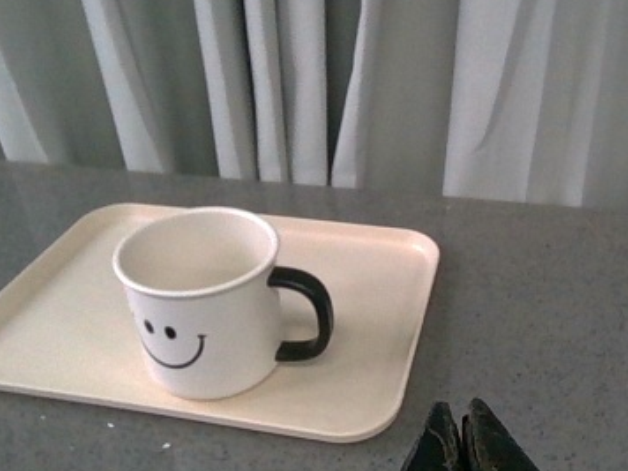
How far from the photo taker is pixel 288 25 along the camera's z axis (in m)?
0.601

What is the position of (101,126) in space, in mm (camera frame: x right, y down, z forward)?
(-213, -110, 747)

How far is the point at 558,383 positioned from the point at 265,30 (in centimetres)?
37.1

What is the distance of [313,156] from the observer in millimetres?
667

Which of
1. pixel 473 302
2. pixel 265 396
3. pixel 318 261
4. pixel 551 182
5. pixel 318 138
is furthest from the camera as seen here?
pixel 318 138

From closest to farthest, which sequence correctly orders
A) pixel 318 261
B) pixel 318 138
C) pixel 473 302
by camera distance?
pixel 473 302
pixel 318 261
pixel 318 138

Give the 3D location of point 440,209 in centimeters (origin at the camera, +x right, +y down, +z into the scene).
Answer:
(11.6, -2.4, 63.5)

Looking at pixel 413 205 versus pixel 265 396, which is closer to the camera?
pixel 265 396

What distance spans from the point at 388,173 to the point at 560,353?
0.893 ft

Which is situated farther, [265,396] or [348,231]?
[348,231]

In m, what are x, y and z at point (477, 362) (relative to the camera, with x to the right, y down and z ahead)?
(0.107, 0.083, 0.450)

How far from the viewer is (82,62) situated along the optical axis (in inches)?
28.15

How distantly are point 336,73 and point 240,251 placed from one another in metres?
0.232

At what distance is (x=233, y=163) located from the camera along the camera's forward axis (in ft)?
2.284

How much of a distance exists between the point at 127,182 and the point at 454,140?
0.326 m

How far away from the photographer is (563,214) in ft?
2.007

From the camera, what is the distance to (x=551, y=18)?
1.669ft

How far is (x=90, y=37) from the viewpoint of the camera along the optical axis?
693 mm

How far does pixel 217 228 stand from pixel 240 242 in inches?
0.74

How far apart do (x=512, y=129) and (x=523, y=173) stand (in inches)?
1.79

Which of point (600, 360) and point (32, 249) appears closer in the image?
point (600, 360)

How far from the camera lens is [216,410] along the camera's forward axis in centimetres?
43.1

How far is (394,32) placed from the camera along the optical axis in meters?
0.588
